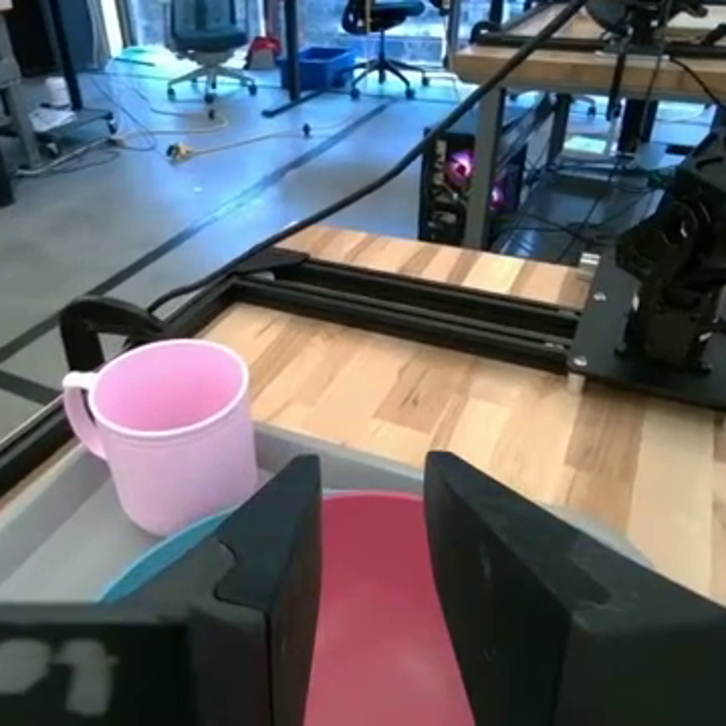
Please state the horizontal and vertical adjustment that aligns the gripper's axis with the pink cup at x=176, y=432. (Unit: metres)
left: 0.081 m / down: 0.085 m

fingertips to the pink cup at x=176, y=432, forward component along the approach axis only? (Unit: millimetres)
197 mm

